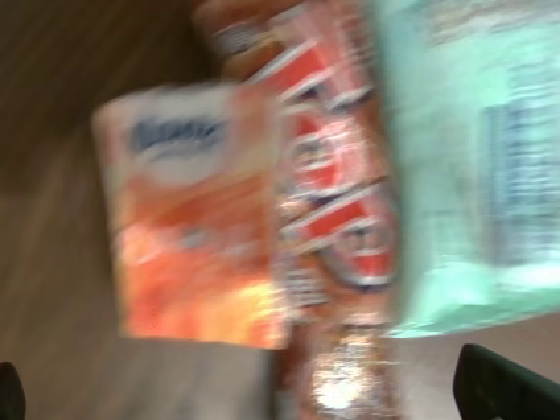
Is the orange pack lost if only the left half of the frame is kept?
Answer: no
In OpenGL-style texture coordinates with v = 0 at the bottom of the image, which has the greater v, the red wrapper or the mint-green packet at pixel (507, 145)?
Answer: the mint-green packet
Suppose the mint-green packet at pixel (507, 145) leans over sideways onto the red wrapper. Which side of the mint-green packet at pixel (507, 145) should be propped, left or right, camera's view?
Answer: left
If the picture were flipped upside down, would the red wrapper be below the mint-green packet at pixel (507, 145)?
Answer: no
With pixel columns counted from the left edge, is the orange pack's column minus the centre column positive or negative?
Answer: negative
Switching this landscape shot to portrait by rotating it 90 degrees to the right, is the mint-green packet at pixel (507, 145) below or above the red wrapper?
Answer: below
